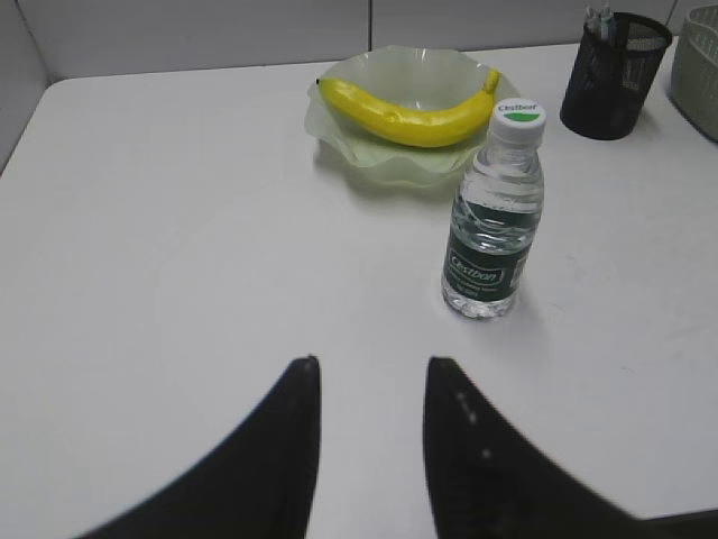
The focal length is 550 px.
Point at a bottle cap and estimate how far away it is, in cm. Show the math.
Pixel: (517, 122)
Edges: (492, 116), (545, 126)
Size in pixels = √((545 - 492)² + (126 - 116)²) = 54 px
Real size ≈ 3.0 cm
Depth = focal length · real size / size in pixels = 550 · 3.0 / 54 = 30.6 cm
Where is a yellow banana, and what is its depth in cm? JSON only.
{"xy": [393, 122], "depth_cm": 55.0}
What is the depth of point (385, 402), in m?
0.381
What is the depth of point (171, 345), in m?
0.415
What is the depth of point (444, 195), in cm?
52.4
